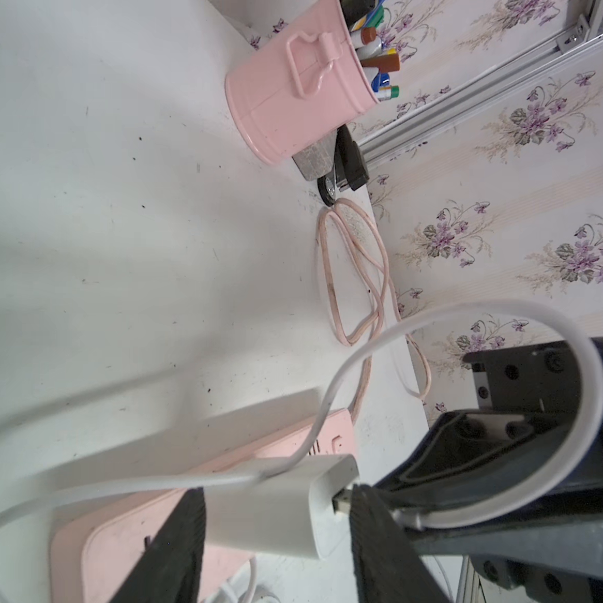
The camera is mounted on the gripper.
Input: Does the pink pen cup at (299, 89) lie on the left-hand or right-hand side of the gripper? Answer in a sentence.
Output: Pretty sure it's right.
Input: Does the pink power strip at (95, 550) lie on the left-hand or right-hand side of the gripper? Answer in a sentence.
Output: Pretty sure it's left.
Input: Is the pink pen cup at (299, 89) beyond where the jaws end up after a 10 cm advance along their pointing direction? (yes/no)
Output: yes
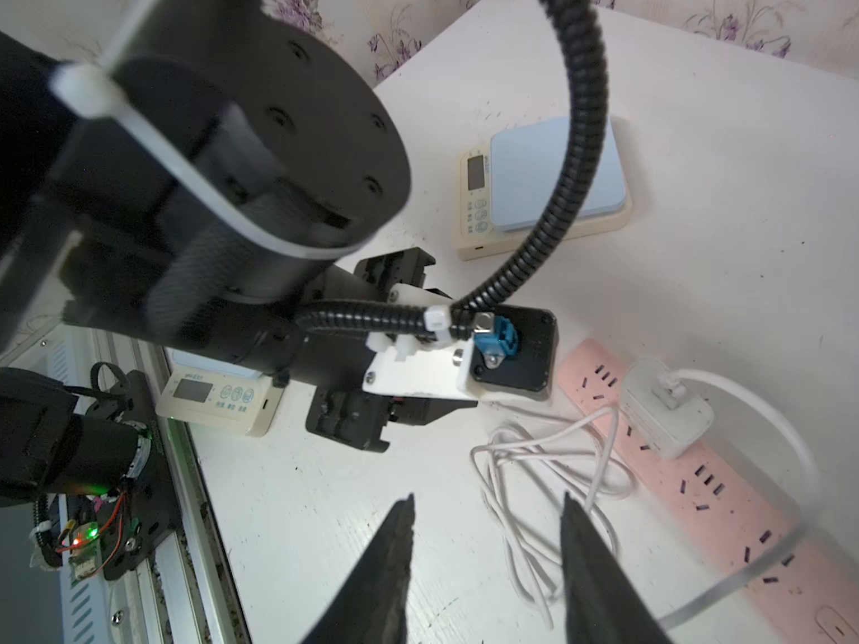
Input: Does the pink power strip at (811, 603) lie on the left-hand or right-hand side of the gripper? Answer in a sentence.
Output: Pretty sure it's right.
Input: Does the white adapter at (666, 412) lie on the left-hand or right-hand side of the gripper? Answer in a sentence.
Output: Pretty sure it's right.
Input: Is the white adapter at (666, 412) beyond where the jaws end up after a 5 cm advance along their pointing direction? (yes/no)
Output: yes
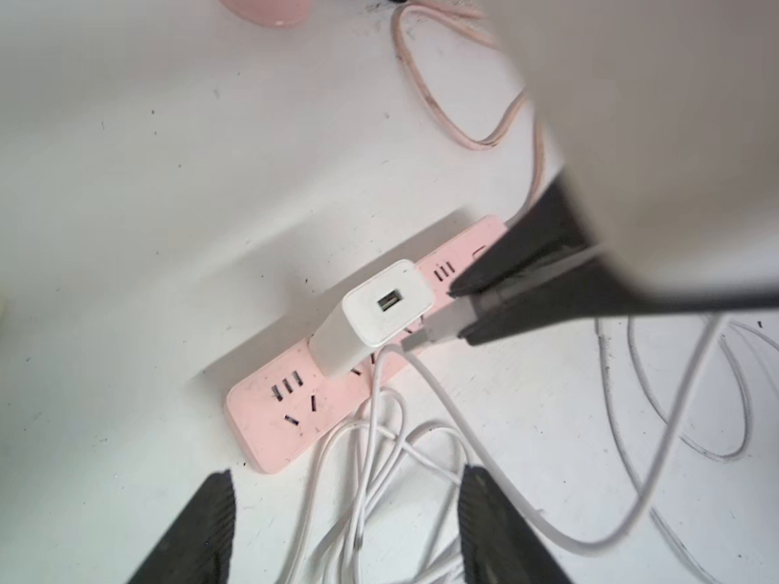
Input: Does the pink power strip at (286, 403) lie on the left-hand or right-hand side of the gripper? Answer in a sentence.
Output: Pretty sure it's left.
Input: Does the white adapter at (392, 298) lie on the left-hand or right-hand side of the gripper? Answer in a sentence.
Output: Pretty sure it's right.
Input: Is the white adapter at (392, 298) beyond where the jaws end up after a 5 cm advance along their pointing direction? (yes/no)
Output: yes
